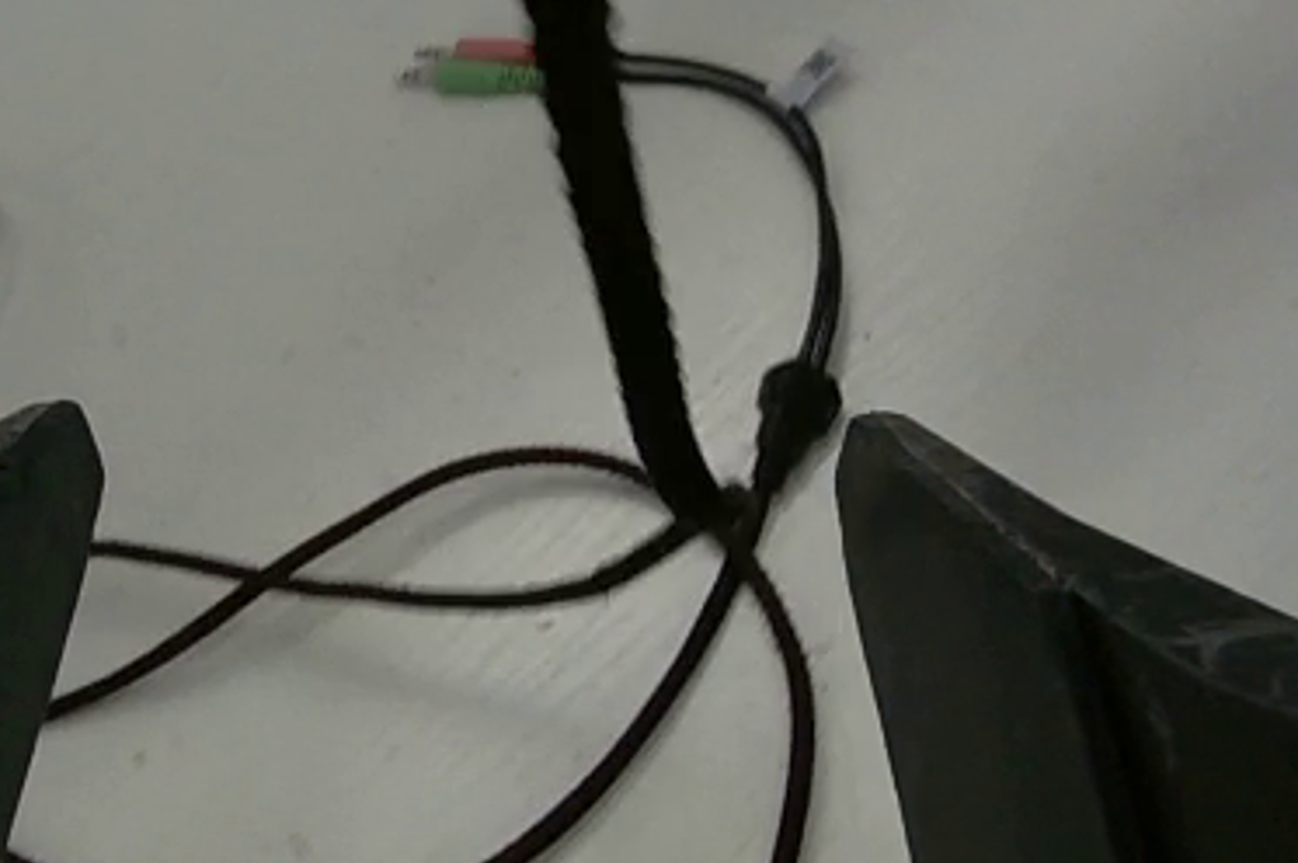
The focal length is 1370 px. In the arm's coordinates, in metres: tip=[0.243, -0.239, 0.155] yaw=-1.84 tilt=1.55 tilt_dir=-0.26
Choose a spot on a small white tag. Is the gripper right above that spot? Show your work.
Small white tag: at (795, 92)
Spot straight below the gripper: (689, 825)
Offset right in the picture: about 0.042 m
Offset up in the picture: about 0.175 m
Picture right, in the arm's axes = (cos(yaw), sin(yaw)) = (cos(-1.84), sin(-1.84)) = (-0.266, -0.964)
Picture up, in the arm's axes = (-sin(yaw), cos(yaw)) = (0.964, -0.266)
Move = offset right * picture right + offset up * picture up = 0.042 * (-0.266, -0.964) + 0.175 * (0.964, -0.266) = (0.158, -0.087) m
New position = tip + move = (0.243, -0.239) + (0.158, -0.087) = (0.401, -0.326) m
Length of the move = sqrt(0.158^2 + (-0.087)^2) = 0.180 m
Lined up (within 0.02 m)? 0.180 >= 0.02, so no
